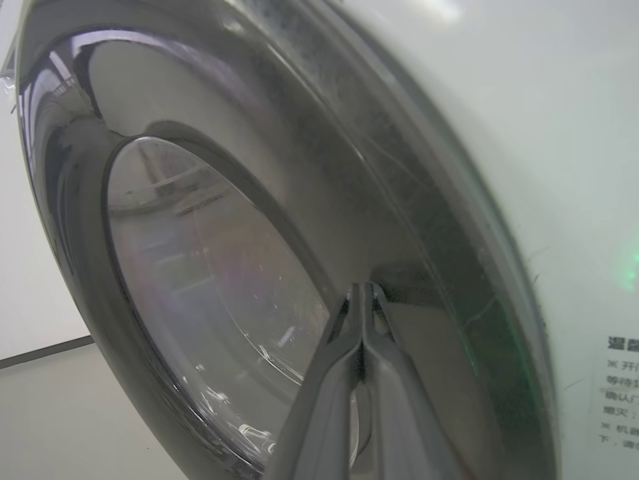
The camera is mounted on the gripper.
Relative to the spot at pixel [575, 49], how far back does the spot at pixel [24, 429] sit (millimeters)? A rough figure will do.
Answer:
995 mm
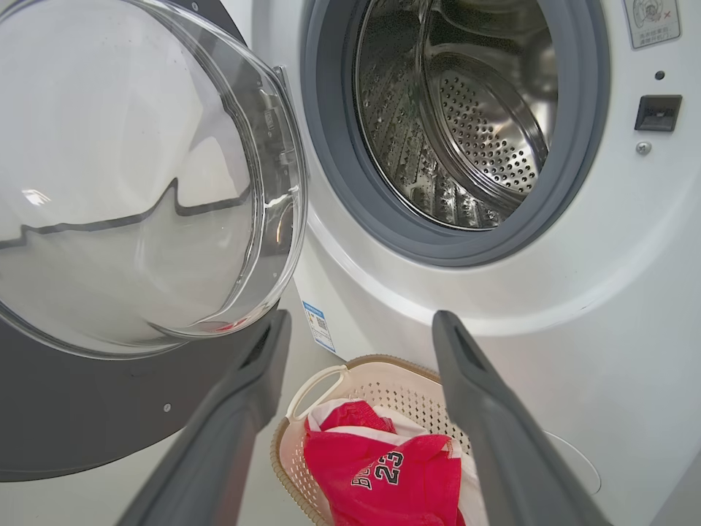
Relative to the spot at pixel [590, 210], how far back does the spot at pixel [541, 129] sit (millimeters)? A rough figure will do.
Answer:
349 mm
